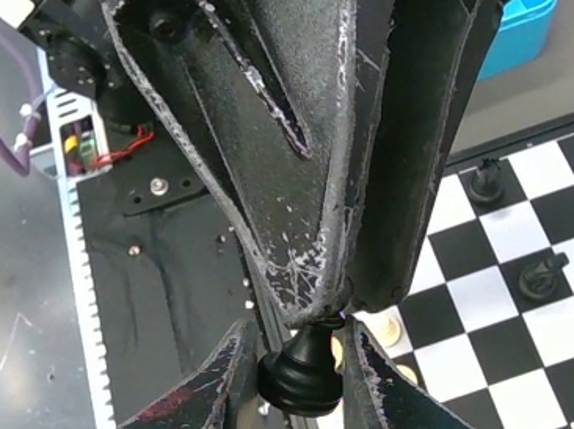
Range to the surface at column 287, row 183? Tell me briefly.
The depth is 128 mm.

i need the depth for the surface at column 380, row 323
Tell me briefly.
388 mm or so.

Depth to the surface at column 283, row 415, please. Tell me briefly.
It's about 400 mm away.

